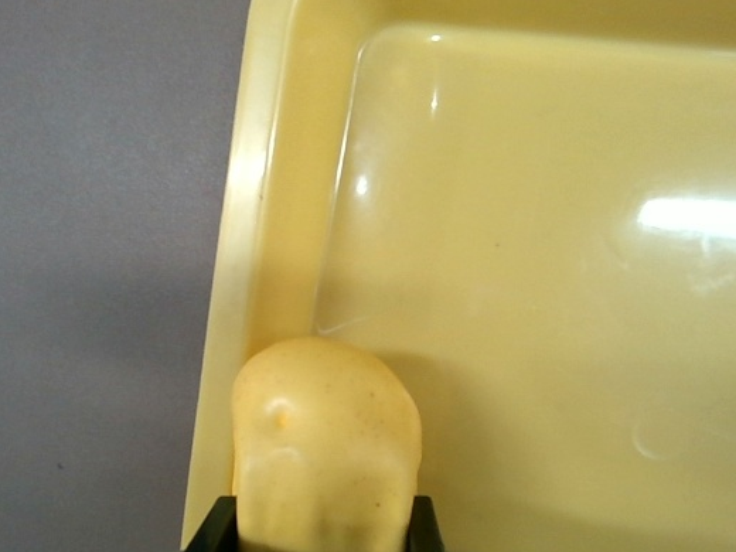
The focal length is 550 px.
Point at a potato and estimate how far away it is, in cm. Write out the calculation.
Pixel: (323, 477)
Edges: (237, 501), (412, 498)
Apparent size = √((412 − 237)² + (501 − 498)²) = 175 px
True size ≈ 4.4 cm
Depth = focal length × true size ÷ apparent size = 550 × 4.4 ÷ 175 = 13.8 cm
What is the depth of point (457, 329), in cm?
18.4
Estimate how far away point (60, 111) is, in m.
0.22
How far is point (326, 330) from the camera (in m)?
0.20
